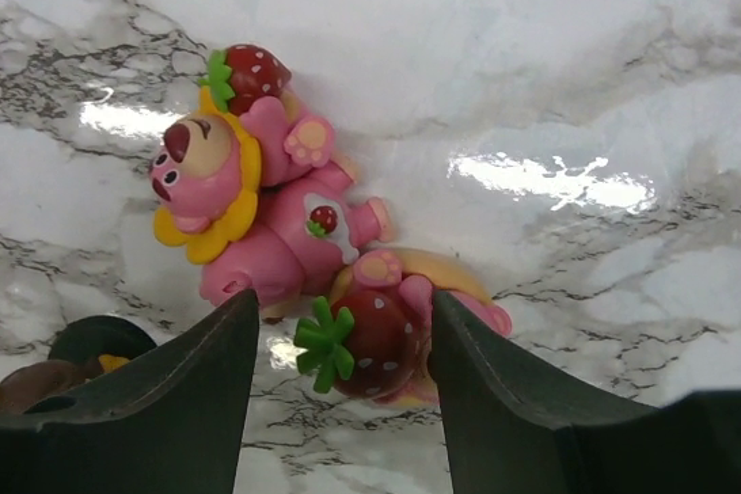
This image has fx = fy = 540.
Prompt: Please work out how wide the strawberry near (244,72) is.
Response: 2.1 cm

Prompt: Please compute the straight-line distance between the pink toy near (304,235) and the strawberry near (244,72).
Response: 5.1 cm

